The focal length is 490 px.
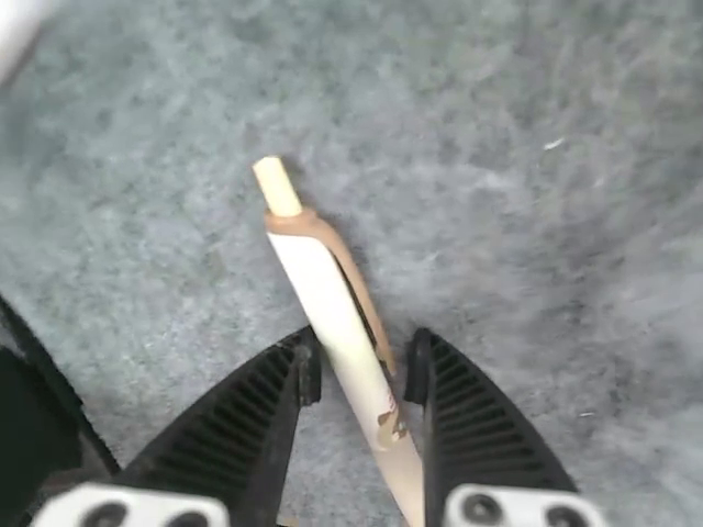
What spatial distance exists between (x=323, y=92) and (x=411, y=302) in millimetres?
52

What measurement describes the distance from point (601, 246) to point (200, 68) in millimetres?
92

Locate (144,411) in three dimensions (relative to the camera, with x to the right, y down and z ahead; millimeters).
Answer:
(-60, 40, 137)

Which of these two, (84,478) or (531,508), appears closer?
(531,508)

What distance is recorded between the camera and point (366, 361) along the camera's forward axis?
0.398 ft

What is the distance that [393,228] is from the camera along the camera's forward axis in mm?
110

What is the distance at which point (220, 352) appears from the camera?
0.415ft

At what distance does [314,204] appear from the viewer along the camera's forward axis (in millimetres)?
108

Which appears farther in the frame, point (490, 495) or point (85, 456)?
point (85, 456)

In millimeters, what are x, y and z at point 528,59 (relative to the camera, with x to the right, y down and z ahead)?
(31, -39, 94)

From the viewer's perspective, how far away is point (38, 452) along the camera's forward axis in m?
0.131

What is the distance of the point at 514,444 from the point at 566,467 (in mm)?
66

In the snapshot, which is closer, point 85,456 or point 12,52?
point 12,52

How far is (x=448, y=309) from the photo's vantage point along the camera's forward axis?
0.120m

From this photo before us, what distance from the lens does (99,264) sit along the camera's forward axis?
11.4cm

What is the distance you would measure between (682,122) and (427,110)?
2.00 inches

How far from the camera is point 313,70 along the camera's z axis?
9.5cm

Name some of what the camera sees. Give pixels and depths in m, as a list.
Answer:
- cream pen [319, 286]: 0.112 m
